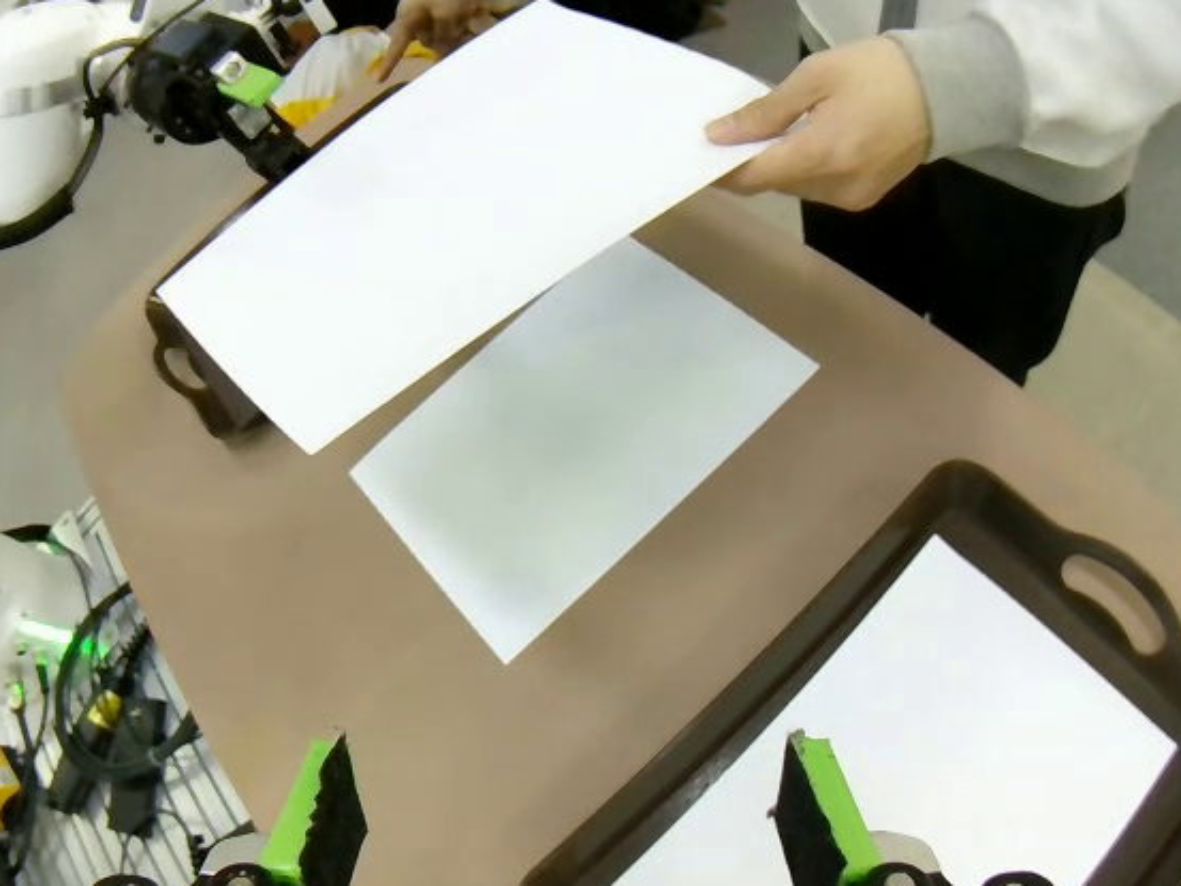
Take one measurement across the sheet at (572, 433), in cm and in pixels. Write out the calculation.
True size ≈ 29.3 cm
Endpoints: (427, 569), (717, 298)
Apparent size = √((717 − 427)² + (569 − 298)²) = 397 px
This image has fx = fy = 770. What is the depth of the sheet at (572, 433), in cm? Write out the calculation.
Depth = focal length × true size ÷ apparent size = 770 × 29.3 ÷ 397 = 56.8 cm
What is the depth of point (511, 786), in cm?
46.0
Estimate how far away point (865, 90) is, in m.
0.313
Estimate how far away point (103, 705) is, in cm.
71.4
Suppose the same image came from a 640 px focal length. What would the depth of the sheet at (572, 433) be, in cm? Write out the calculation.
Depth = focal length × true size ÷ apparent size = 640 × 29.3 ÷ 397 = 47.2 cm
